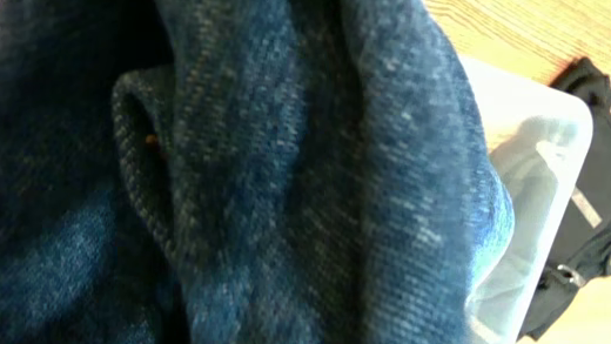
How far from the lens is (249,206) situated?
78 mm

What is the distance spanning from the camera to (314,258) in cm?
7.6

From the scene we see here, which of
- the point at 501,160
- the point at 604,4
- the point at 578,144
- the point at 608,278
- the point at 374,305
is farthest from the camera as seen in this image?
the point at 608,278

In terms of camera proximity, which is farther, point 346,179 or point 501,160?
point 501,160

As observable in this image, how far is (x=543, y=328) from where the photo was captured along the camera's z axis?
18.86 inches

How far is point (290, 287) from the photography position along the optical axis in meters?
0.07

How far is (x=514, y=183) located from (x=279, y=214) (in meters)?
0.24

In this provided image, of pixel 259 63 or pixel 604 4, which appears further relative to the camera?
pixel 604 4

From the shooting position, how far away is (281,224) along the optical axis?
7.9 centimetres

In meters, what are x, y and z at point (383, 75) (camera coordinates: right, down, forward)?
(0.016, -0.019, 0.076)

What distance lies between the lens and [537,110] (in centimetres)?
22.6

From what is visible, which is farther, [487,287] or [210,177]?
[487,287]

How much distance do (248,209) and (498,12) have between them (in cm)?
37.0

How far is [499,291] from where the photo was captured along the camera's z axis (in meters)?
0.27

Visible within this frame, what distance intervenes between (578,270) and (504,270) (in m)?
0.26

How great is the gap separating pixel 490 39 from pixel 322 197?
353 mm

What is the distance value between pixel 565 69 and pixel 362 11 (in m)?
0.43

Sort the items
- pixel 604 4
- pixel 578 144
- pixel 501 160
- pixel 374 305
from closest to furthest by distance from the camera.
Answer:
1. pixel 374 305
2. pixel 578 144
3. pixel 501 160
4. pixel 604 4

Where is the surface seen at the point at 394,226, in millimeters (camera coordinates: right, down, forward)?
(17, 10, 71)

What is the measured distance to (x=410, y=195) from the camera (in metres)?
0.07

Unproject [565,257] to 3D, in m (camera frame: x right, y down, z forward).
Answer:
(0.287, 0.095, 0.400)

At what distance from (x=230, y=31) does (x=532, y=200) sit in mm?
245

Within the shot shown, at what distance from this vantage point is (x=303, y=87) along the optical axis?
8.2 cm
